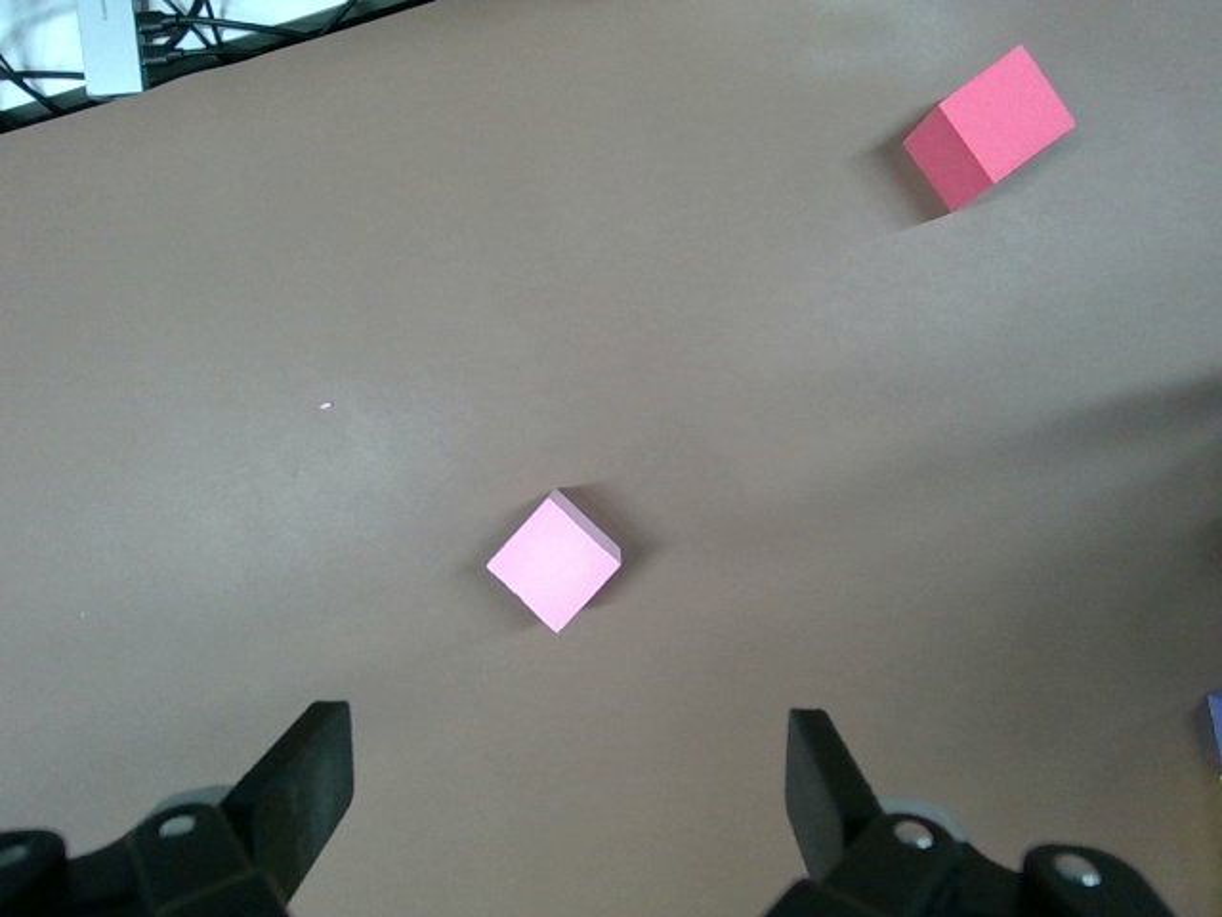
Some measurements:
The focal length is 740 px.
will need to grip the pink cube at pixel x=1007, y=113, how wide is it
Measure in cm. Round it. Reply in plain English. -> Side to side, the width of the pink cube at pixel x=1007, y=113 is about 6 cm.
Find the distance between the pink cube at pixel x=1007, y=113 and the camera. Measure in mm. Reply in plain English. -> The estimated depth of the pink cube at pixel x=1007, y=113 from the camera is 443 mm.
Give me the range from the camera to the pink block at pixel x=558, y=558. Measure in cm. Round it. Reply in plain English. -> From the lens, the pink block at pixel x=558, y=558 is about 46 cm away.
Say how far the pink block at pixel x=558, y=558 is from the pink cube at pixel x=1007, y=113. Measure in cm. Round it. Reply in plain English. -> Between the pink block at pixel x=558, y=558 and the pink cube at pixel x=1007, y=113, the distance is 38 cm.
